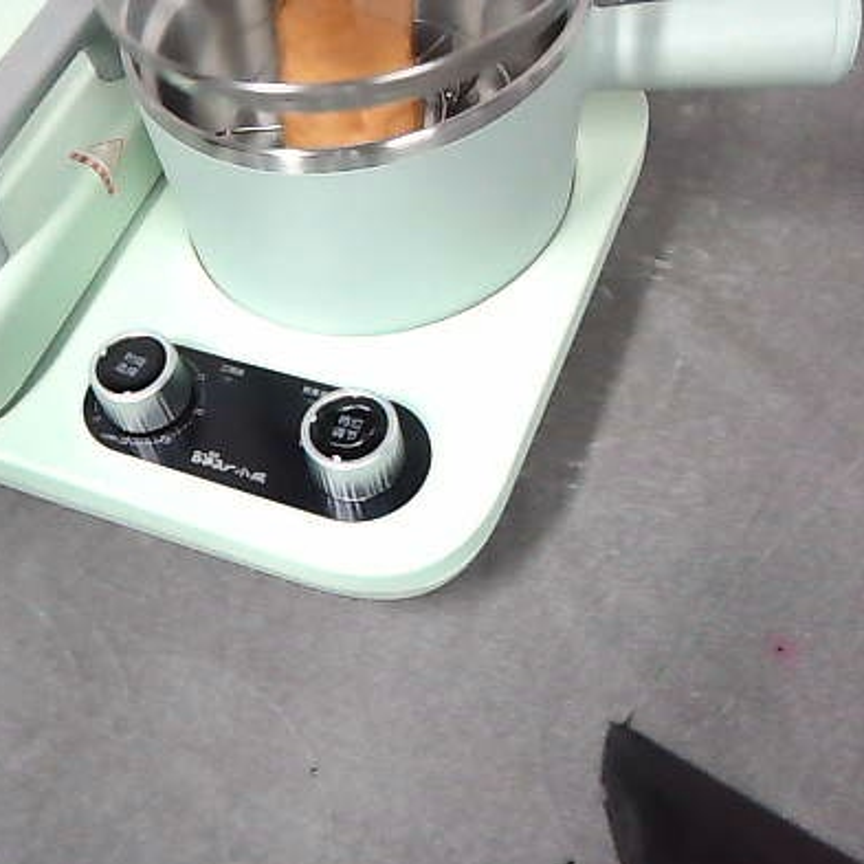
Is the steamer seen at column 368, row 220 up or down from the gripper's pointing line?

up

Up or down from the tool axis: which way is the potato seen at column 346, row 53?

up

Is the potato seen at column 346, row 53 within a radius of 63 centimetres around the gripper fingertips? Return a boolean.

true

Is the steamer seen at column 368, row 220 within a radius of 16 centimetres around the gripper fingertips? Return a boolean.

false

